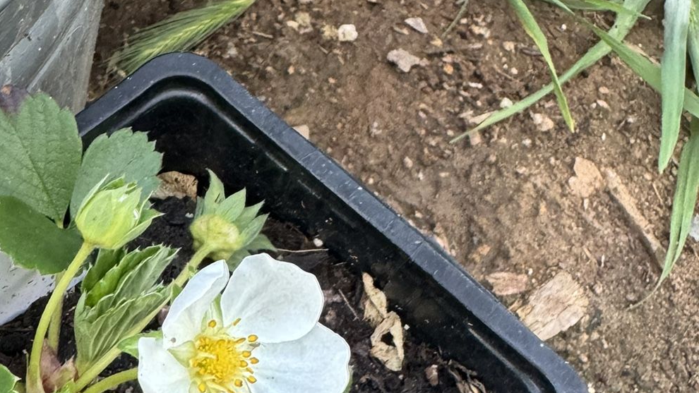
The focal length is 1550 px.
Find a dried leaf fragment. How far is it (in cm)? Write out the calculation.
Location: (383, 328)
Endpoints: (367, 274), (397, 372)
Span in pixels = √((397 - 367)² + (372 - 274)²) = 102 px
Real span ≈ 1.9 cm
Depth = focal length × real span / span in pixels = 1550 × 1.9 / 102 = 28.9 cm
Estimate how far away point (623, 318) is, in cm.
36.8
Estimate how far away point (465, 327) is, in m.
0.27
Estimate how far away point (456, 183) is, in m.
0.38
